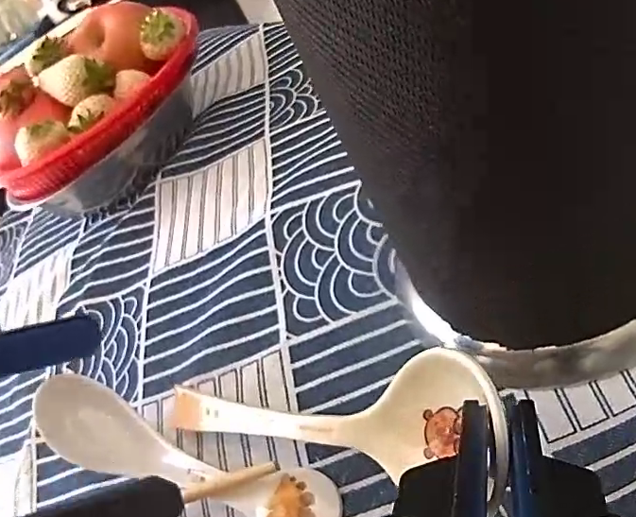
Of the surface at (529, 178) and the surface at (135, 140), the camera is farther from the surface at (135, 140).
The vector from the surface at (167, 292) to the surface at (490, 26) has a length of 221 mm.
The distance from the camera to the surface at (581, 260) is 133 mm.
Seen from the camera, the surface at (607, 310) lies at a depth of 147 mm.
Straight-line distance, the surface at (73, 452) to the surface at (607, 310): 204 mm.
Checking the surface at (167, 292) against the surface at (73, 452), the one with less depth is the surface at (73, 452).
The surface at (490, 26) is at a depth of 92 mm.
